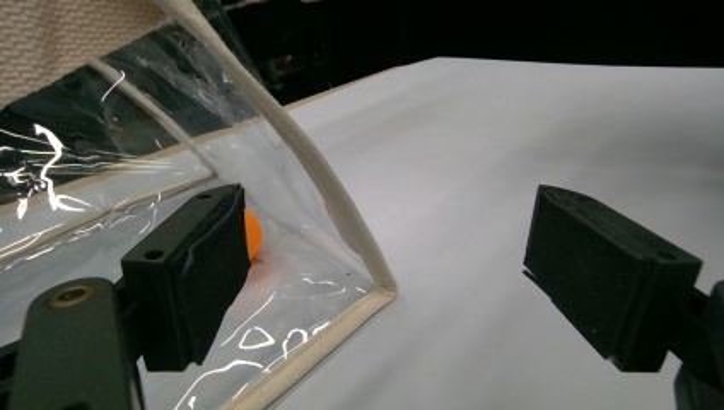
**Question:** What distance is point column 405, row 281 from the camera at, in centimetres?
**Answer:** 21

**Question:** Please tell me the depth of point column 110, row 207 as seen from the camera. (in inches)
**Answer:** 12

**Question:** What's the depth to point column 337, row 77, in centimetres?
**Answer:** 178

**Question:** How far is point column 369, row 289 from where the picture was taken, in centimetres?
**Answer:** 21

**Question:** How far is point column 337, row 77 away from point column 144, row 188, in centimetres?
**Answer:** 156

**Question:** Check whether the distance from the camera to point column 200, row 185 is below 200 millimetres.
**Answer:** Nope.

